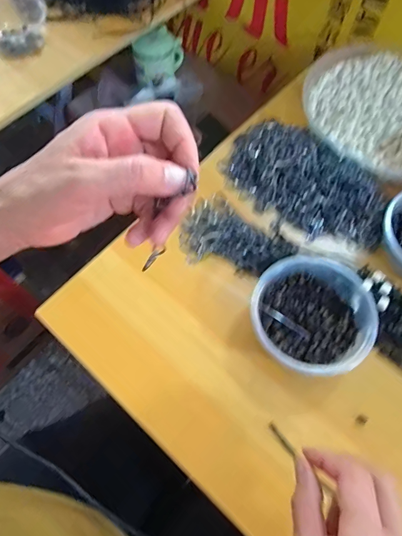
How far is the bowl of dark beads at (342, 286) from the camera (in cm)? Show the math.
Edge pixels: (249, 315), (378, 315)
Physical size: about 12.6 cm
Size in the image = 378 - 249 = 129 px
Focal length: about 370 px
Depth = focal length * physical size / size in the image = 370 * 12.6 / 129 = 36.1 cm
